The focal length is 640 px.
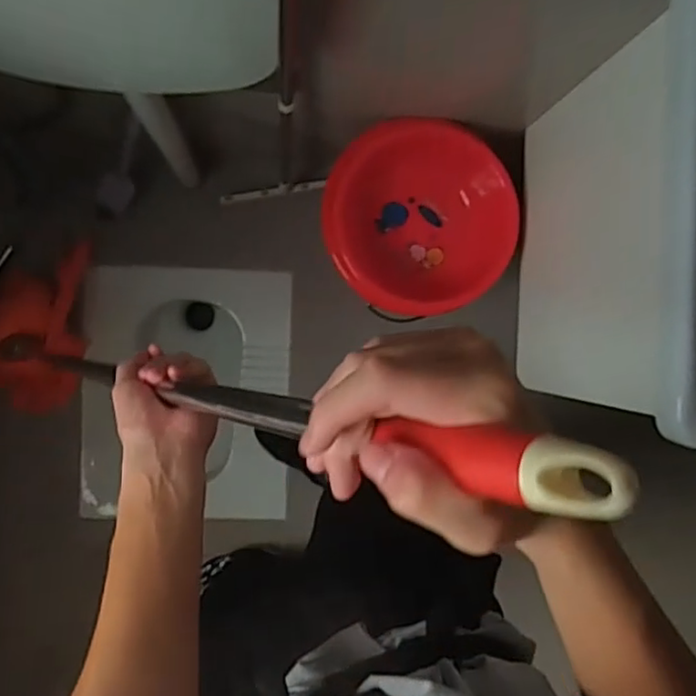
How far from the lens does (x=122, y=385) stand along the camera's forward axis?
1.666ft

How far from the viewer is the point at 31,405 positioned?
1405 millimetres

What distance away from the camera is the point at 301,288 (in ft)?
4.734

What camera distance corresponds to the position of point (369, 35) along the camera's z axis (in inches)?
53.45

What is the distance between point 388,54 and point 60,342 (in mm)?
927

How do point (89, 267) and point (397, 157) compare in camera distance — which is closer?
point (397, 157)

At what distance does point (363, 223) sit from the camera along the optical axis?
1237 millimetres

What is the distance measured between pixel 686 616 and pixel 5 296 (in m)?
1.959

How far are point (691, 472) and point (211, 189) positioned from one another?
143.1 centimetres

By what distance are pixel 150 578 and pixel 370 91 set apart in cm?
126.6

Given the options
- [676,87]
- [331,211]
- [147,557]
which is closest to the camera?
[147,557]

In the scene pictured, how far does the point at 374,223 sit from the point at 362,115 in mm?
380

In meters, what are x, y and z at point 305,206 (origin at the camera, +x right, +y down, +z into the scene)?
(-0.091, -0.305, 1.373)

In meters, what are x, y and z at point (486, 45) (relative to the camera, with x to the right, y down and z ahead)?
(0.271, -0.590, 1.243)

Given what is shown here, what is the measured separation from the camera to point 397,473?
0.236m

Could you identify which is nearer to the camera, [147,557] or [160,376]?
[147,557]

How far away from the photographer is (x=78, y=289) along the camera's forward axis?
4.453 ft

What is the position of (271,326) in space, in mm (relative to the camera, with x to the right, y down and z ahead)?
(-179, -50, 1480)

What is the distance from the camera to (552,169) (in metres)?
1.069

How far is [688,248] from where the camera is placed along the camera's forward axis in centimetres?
67.1

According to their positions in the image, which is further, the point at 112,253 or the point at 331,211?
the point at 112,253

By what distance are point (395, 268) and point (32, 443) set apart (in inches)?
34.59

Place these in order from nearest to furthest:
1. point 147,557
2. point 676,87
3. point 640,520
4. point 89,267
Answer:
1. point 147,557
2. point 676,87
3. point 89,267
4. point 640,520
